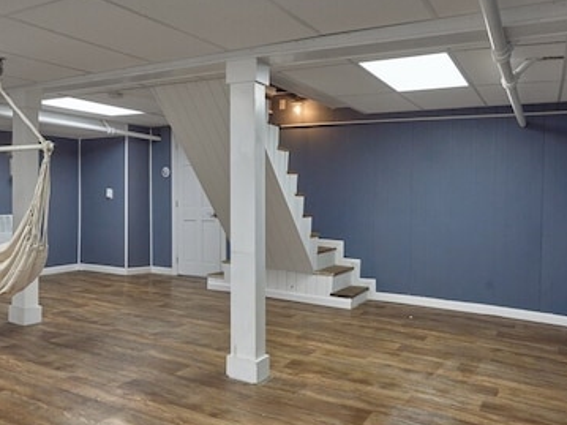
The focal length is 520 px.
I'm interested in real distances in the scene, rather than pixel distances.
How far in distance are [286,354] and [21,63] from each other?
10.1ft

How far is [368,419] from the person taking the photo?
10.1 feet

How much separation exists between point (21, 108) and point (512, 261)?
17.2 feet

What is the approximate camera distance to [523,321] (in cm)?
573

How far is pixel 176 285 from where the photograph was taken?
7336mm

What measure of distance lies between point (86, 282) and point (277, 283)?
115 inches

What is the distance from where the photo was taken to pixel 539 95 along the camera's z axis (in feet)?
17.4

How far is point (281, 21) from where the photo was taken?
3.03 m

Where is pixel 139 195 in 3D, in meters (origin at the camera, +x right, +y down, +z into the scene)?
(-2.34, -0.28, 8.31)

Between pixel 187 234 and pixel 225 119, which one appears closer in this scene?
pixel 225 119

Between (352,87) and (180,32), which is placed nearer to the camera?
(180,32)

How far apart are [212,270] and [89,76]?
14.2 feet

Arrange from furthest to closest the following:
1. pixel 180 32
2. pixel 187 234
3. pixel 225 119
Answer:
pixel 187 234
pixel 225 119
pixel 180 32

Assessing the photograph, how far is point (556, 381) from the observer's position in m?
3.89

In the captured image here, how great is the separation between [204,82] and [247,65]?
3.07 ft

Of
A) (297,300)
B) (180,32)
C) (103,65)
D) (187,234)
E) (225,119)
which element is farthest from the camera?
(187,234)

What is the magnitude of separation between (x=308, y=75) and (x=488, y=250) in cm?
303

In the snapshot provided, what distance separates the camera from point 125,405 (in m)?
3.07

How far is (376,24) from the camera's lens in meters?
3.13

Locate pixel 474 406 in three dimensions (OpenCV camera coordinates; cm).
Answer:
(118, 122, 336)

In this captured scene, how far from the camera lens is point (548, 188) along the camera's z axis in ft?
18.9

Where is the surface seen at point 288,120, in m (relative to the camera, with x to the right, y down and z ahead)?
(0.03, -1.21, 7.13)
